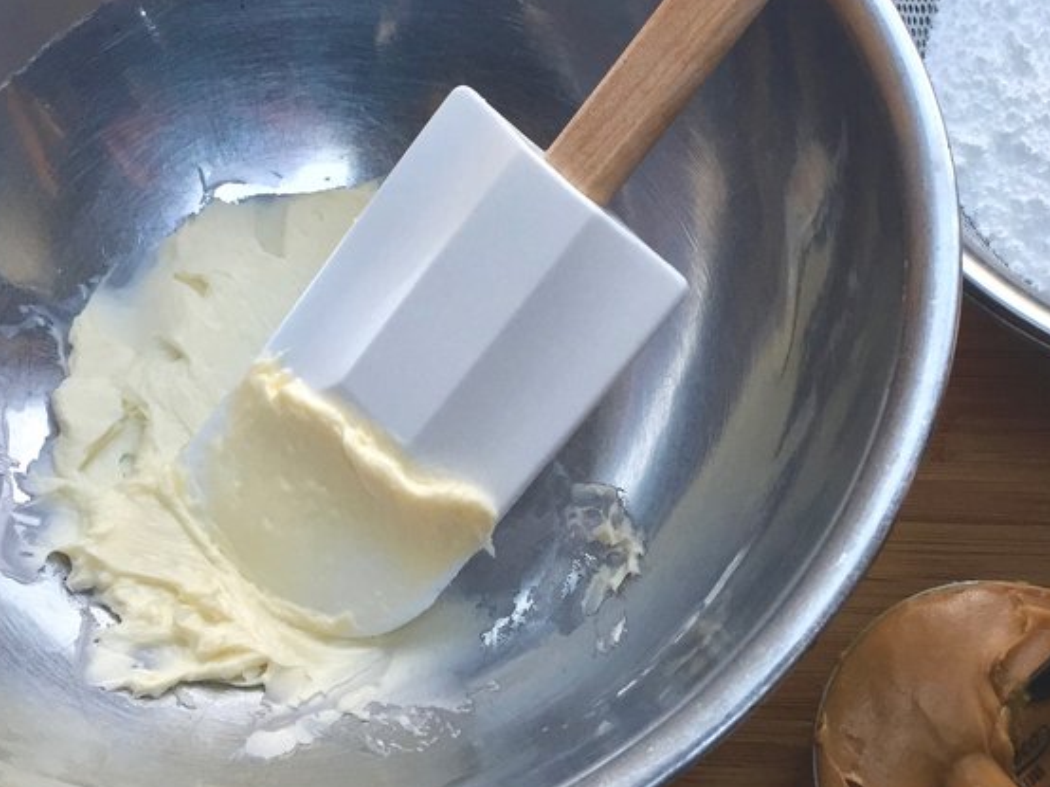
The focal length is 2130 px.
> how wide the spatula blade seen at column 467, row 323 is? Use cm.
5.5 cm
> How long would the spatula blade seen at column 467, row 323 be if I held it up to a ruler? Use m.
0.091 m
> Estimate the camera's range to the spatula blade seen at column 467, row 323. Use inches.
15.1 in
